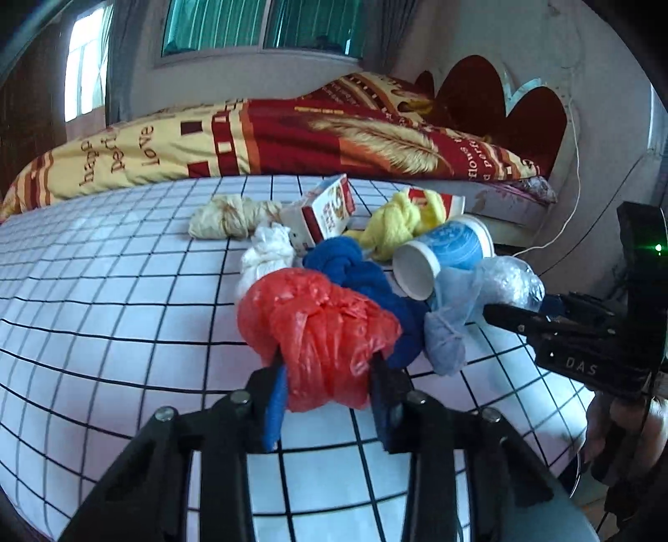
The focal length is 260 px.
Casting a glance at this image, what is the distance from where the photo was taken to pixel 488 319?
162 millimetres

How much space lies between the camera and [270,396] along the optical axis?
0.259 feet

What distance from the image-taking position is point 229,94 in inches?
52.63

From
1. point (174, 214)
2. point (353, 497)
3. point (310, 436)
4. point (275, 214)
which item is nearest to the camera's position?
point (353, 497)

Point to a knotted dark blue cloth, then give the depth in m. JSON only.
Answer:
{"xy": [359, 275], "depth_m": 0.182}

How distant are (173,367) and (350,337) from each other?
12.4 cm

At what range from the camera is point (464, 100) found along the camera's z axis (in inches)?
39.07

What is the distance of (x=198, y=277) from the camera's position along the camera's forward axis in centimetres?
21.4

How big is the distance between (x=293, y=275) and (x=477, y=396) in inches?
6.18

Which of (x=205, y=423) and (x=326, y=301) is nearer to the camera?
(x=205, y=423)

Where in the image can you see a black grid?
(105,292)

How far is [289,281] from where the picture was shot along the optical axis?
12.5cm

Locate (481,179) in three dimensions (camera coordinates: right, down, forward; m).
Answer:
(0.417, -0.283, 0.555)

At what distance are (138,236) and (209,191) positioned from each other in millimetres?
143

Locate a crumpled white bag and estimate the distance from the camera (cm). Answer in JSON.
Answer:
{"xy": [266, 250], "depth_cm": 19.6}

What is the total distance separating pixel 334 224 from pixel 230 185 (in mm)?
227

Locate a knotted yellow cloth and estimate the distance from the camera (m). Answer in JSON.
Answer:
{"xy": [397, 225], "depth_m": 0.224}

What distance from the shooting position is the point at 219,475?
0.144ft

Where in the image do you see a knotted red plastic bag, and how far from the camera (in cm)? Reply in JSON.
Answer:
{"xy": [318, 329], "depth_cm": 11.0}

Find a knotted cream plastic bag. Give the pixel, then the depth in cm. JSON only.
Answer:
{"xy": [227, 217], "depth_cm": 24.1}

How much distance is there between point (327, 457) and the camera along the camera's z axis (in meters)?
0.12

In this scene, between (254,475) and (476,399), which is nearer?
(254,475)

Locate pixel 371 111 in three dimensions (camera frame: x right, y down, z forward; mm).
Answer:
(171, -654, 792)
